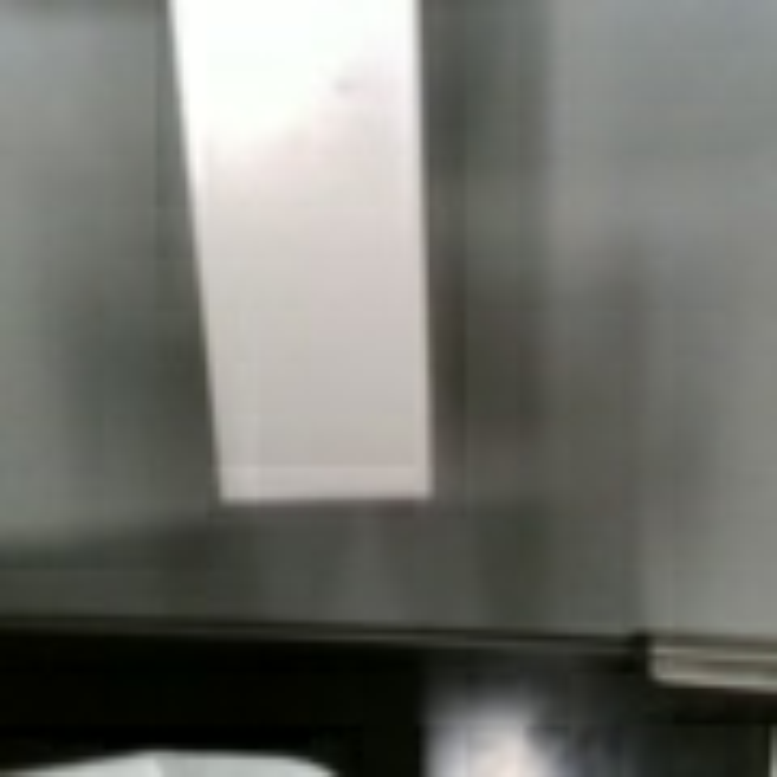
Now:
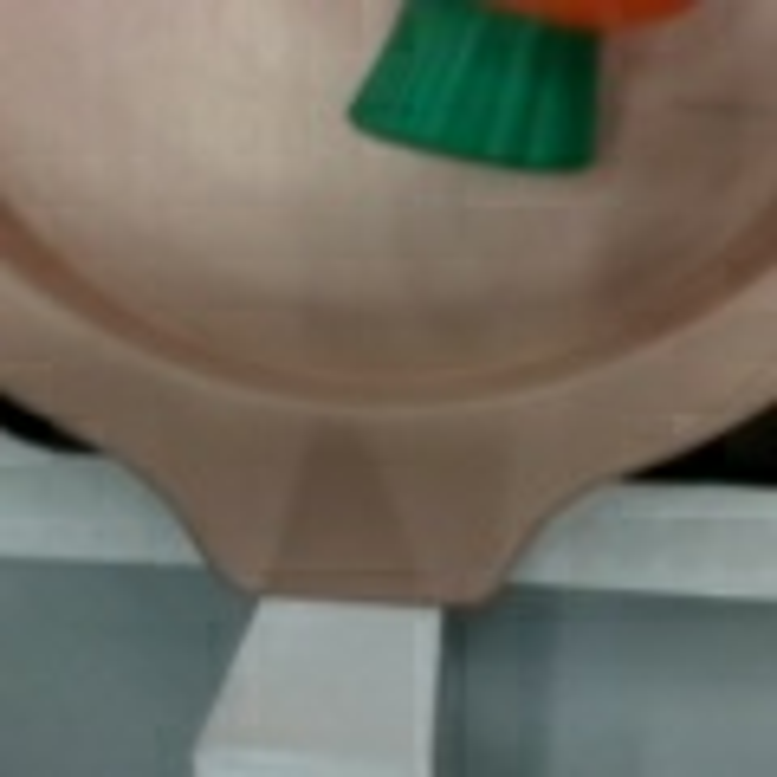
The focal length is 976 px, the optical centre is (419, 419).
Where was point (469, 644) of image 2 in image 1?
[459, 160]
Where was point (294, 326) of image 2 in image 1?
out of view
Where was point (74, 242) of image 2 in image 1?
out of view
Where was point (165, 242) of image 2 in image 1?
out of view
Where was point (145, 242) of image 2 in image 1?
out of view
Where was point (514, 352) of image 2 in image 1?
out of view
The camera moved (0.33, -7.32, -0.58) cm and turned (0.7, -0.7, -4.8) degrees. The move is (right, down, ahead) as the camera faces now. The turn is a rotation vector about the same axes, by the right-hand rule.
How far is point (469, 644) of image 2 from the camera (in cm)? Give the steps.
Match in image 1: (459, 160)
Lens distortion: small
With the camera's turn undone = (459, 160) rotated by (-0.7, 0.7, 4.8) degrees = (492, 177)
Shift in y = 177 - 644 = -467 px
Pixels from centre = 177 - 419 = -242 px
Depth = (focal length * move down - pixels from centre * move ahead) / shift = (976 * (-7.32) - (-242) * (-0.58)) / (-467) = (-7144.32 - 140.36) / (-467) = -7284.68 / (-467) = 15.6 cm
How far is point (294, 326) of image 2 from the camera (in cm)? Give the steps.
Match in image 1: out of view, so can't triangulate
Depth by eye: about 10.2 cm
